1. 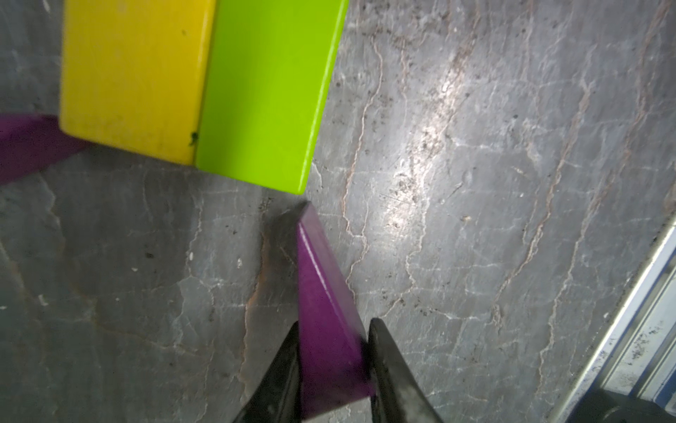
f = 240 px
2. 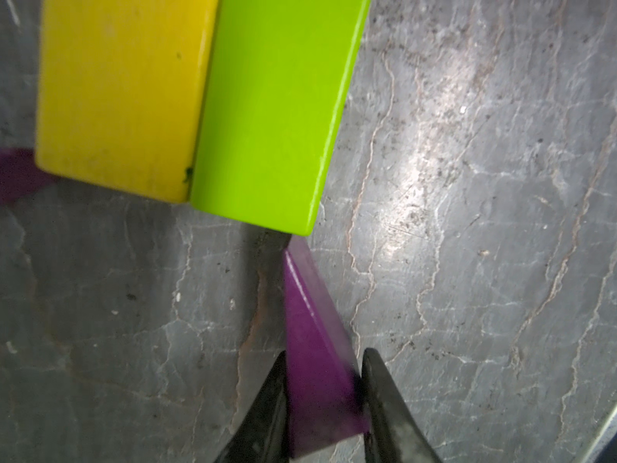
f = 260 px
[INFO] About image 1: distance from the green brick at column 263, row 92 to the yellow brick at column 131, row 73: 3.0 cm.
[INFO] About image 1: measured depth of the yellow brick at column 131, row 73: 5.4 cm.
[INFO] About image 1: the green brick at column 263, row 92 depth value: 5.8 cm.
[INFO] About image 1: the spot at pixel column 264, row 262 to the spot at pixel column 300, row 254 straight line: 3.8 cm.
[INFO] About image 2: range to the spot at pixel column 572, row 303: 10.6 cm.
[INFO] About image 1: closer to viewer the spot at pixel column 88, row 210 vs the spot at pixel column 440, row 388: The spot at pixel column 88, row 210.
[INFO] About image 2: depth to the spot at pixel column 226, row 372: 10.6 cm.
